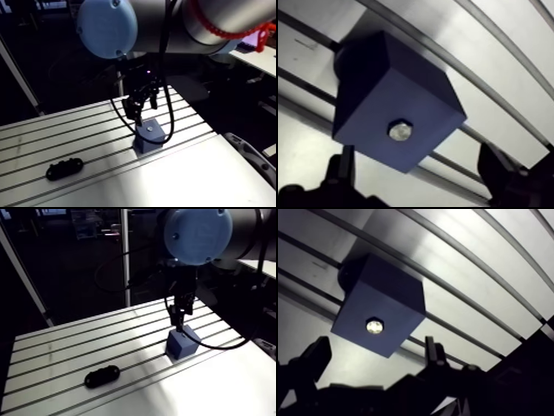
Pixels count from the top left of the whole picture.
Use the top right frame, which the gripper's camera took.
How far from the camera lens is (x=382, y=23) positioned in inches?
9.17

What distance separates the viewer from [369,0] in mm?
224

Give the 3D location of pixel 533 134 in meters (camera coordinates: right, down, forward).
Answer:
(0.154, 0.038, 0.348)

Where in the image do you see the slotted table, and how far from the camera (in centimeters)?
[514, 67], 27.9 centimeters

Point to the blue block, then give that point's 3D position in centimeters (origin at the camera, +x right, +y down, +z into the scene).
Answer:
(374,89), at (-2.7, -0.9, 18.7)

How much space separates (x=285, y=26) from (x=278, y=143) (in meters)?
0.128

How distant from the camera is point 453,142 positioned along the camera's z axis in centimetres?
32.7

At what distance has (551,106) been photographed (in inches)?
12.54

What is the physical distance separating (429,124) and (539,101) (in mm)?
170

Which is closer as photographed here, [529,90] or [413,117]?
[413,117]

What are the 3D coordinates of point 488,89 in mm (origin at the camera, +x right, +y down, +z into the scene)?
(78, -16, 299)

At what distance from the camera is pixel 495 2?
23.6 cm

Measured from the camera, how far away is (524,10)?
0.244m

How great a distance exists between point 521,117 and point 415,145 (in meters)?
0.172

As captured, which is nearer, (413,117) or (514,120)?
(413,117)

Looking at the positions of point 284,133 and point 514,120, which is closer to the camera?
point 284,133

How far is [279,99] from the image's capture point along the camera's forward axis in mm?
258

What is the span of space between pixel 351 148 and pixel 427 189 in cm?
21.8

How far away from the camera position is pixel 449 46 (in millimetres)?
255
